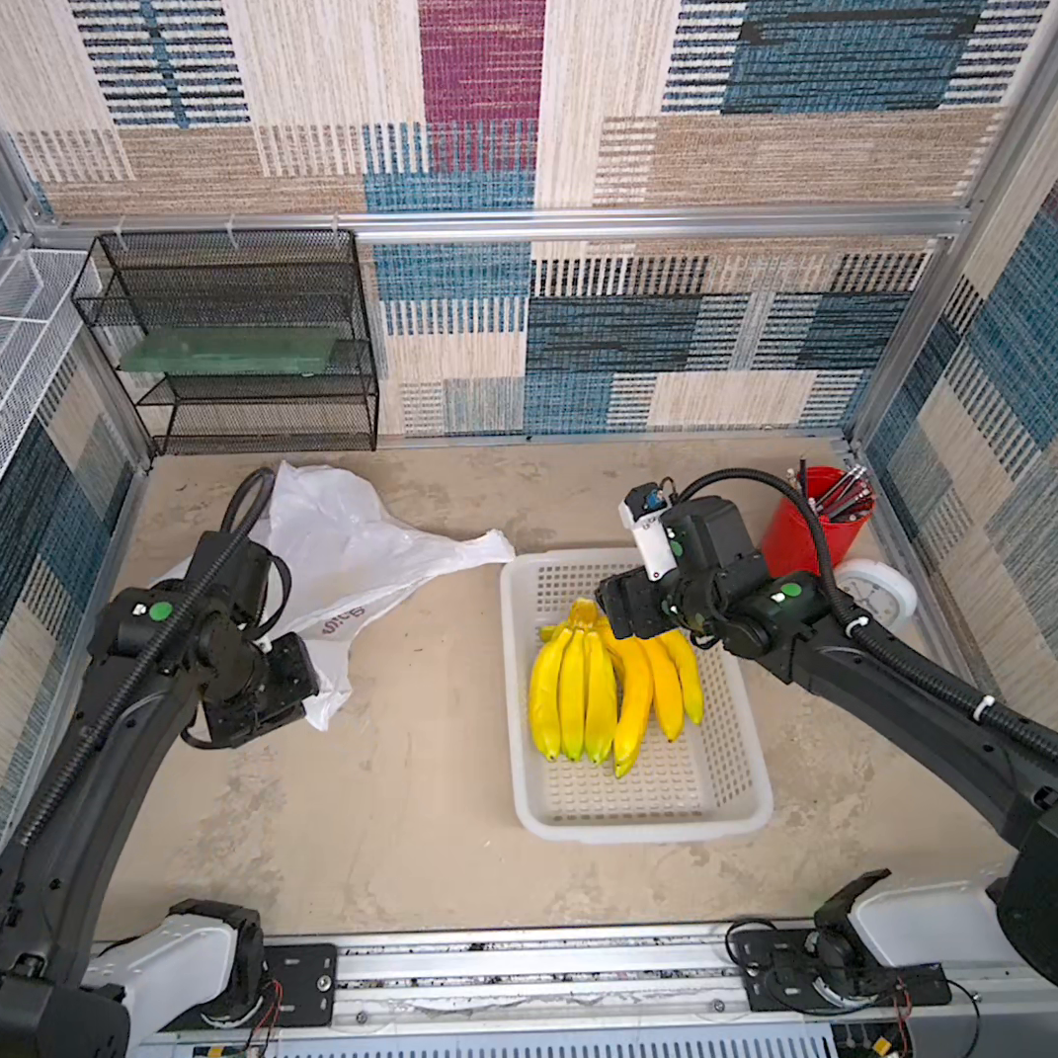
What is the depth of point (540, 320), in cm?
111.0
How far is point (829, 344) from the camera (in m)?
1.150
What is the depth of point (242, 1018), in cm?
72.2
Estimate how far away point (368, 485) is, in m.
1.066
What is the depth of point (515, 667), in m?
0.858
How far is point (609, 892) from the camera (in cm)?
80.7
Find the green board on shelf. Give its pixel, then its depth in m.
(162, 352), 1.006 m
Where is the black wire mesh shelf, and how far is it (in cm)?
(257, 340), 106.0 cm
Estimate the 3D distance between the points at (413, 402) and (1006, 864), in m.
0.940
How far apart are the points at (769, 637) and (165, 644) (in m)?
0.444
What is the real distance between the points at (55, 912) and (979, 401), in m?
1.122
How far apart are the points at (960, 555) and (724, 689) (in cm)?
44.5
